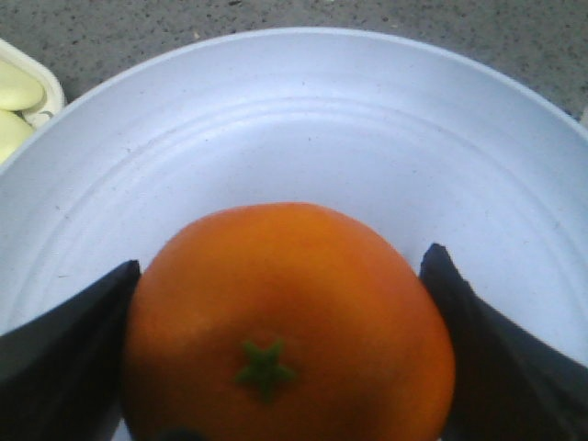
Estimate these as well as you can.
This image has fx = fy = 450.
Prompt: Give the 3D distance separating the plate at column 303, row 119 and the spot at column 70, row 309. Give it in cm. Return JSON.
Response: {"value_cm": 11.8}

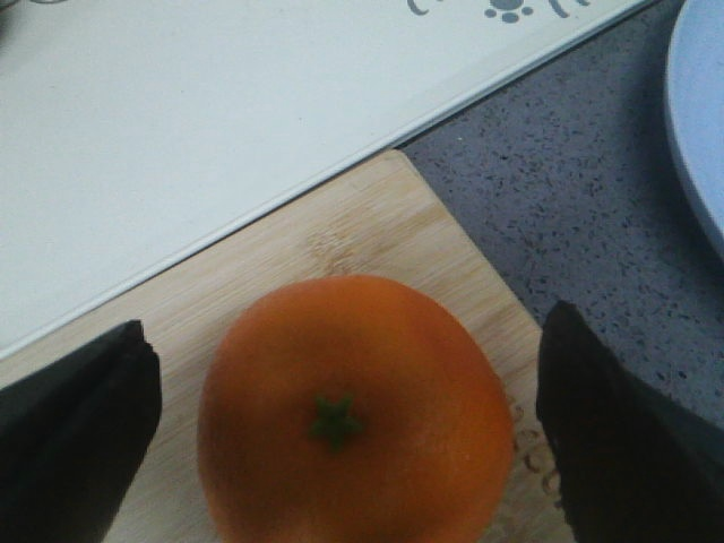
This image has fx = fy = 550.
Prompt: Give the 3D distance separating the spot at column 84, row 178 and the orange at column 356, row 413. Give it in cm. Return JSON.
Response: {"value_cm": 16.4}

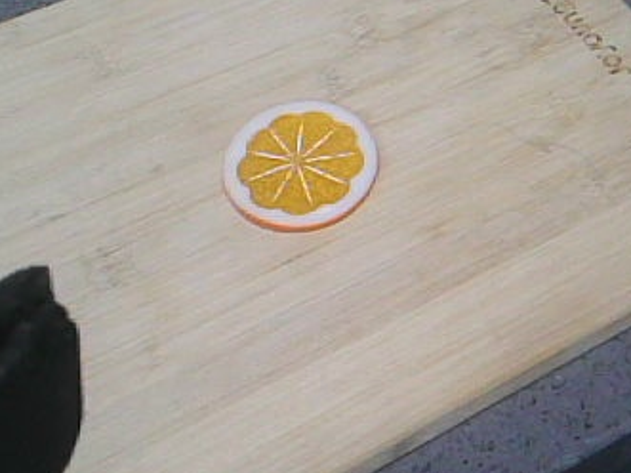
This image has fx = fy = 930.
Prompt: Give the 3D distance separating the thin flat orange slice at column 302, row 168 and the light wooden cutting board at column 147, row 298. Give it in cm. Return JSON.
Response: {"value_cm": 7.1}

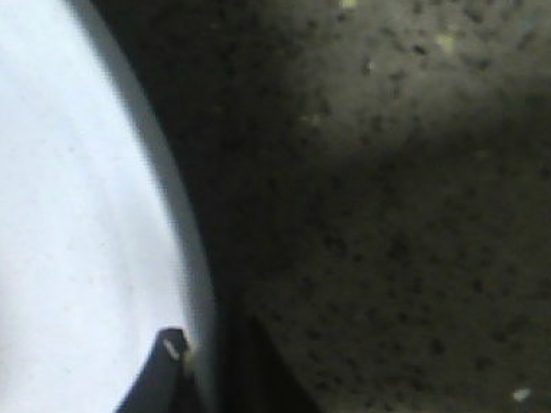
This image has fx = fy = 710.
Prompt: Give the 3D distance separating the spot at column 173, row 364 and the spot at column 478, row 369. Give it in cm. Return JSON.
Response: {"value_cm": 5.6}

